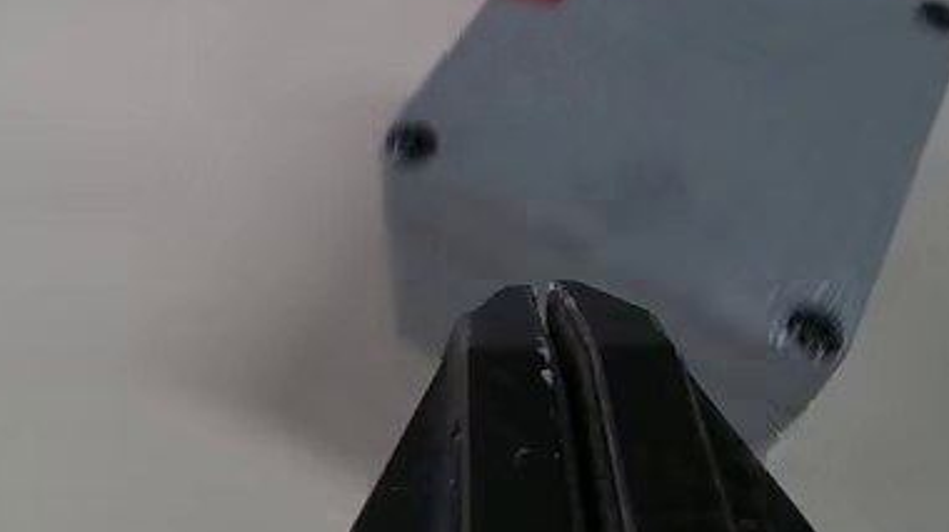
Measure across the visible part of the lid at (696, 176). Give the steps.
Physical span ≈ 7.0 cm
Edge pixels: (429, 77), (888, 247)
Span in pixels = √((888 - 429)² + (247 - 77)²) = 489 px
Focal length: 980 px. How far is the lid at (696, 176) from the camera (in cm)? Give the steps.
Distance from the camera = focal length × physical span / span in pixels = 980 × 7.0 / 489 = 14.0 cm
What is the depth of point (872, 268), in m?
0.13
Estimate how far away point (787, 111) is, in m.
0.15
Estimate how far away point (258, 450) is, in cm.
17.4
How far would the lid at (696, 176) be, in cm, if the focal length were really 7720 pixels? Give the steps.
Distance from the camera = focal length × physical span / span in pixels = 7720 × 7.0 / 489 = 110.5 cm
